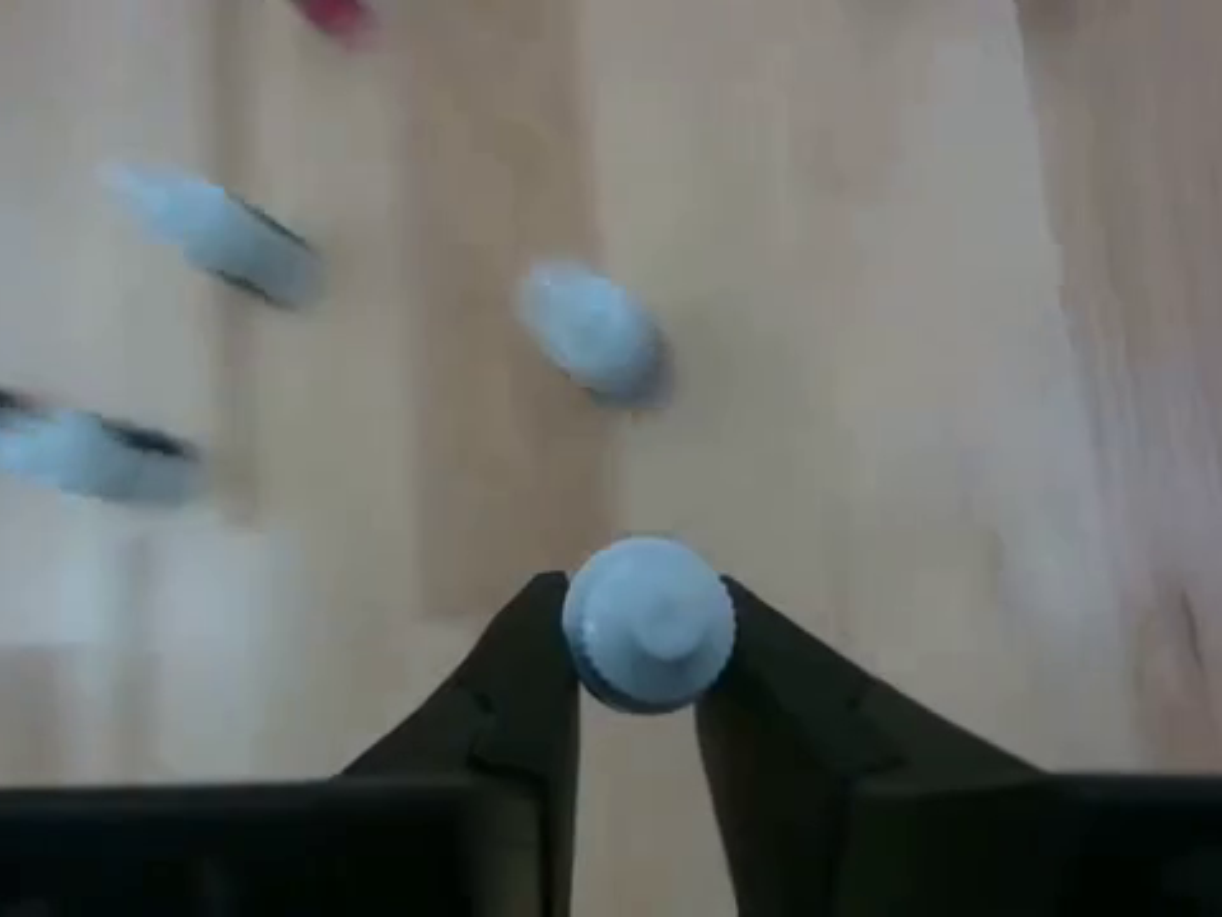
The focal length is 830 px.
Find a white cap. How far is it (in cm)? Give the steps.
Pixel: (647, 615)
Endpoints: (610, 545), (689, 703)
Span in the image = √((689 − 610)² + (703 − 545)²) = 177 px
True span ≈ 1.7 cm
Distance = focal length × true span / span in the image = 830 × 1.7 / 177 = 8.0 cm
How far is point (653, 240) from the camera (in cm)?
18.0
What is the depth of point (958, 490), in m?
0.15
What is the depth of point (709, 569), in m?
0.09
